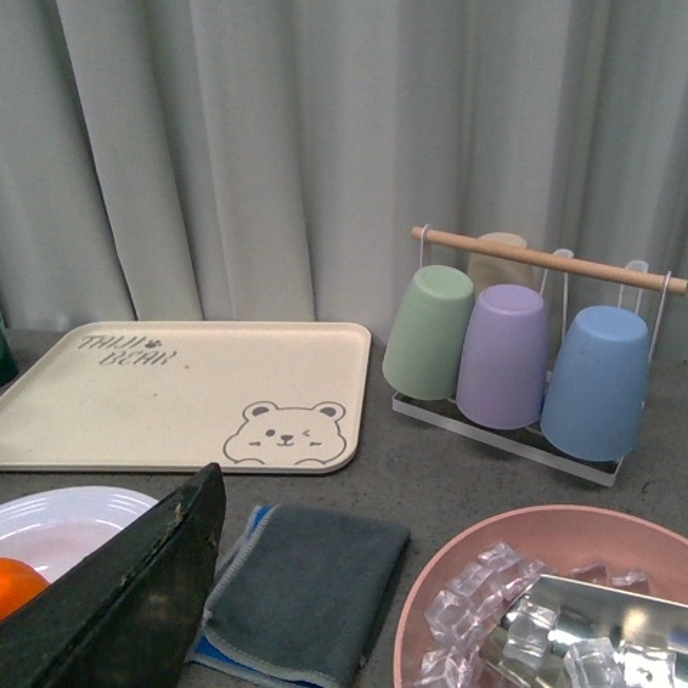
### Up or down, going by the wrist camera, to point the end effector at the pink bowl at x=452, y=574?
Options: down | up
down

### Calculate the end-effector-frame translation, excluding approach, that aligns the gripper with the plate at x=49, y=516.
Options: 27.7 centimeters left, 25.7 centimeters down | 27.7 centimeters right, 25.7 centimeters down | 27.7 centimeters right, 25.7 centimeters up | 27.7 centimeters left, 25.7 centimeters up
27.7 centimeters left, 25.7 centimeters down

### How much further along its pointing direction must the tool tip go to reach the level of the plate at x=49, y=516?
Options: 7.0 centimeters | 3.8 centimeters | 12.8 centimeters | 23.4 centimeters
23.4 centimeters

